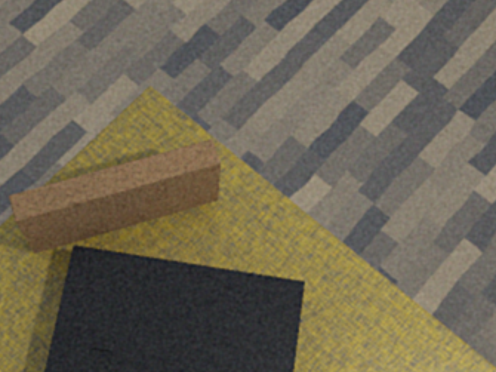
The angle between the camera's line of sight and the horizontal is 66 degrees.
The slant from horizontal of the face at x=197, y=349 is 0 degrees.
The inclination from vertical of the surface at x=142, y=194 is 0 degrees.
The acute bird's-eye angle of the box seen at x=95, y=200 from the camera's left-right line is 19 degrees.
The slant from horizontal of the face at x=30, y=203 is 0 degrees.
